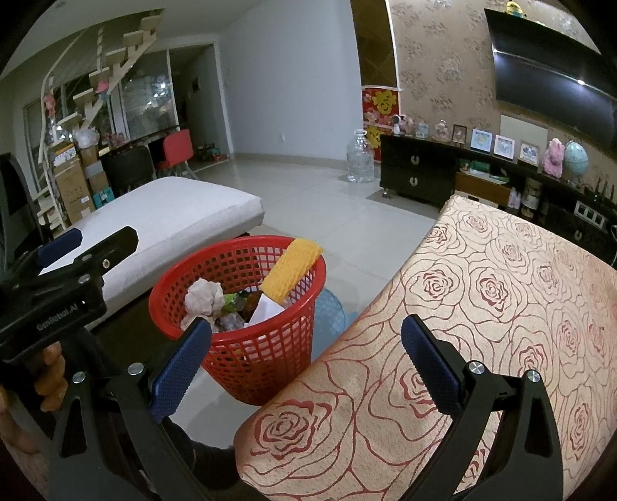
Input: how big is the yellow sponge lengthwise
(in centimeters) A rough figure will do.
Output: I'd say 8 cm.
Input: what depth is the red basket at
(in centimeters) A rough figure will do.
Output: I'd say 21 cm.
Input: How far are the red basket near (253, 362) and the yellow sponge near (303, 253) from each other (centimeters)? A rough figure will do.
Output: Straight line: 13 cm.
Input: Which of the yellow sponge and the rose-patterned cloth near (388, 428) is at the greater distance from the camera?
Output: The yellow sponge lies farther out.
